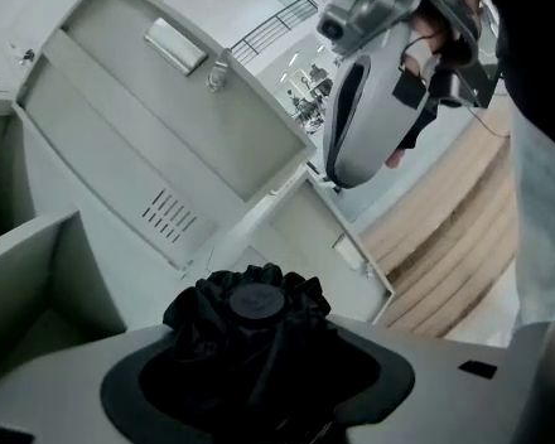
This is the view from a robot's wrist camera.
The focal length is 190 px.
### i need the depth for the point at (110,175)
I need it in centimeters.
approx. 19.9 centimeters

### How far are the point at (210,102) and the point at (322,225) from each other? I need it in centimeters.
approx. 27.4 centimeters

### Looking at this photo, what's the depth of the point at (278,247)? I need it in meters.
approx. 0.311 meters

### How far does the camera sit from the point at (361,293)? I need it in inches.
approx. 17.3 inches

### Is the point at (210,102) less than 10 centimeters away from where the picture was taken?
no

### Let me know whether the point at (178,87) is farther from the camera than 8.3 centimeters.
yes

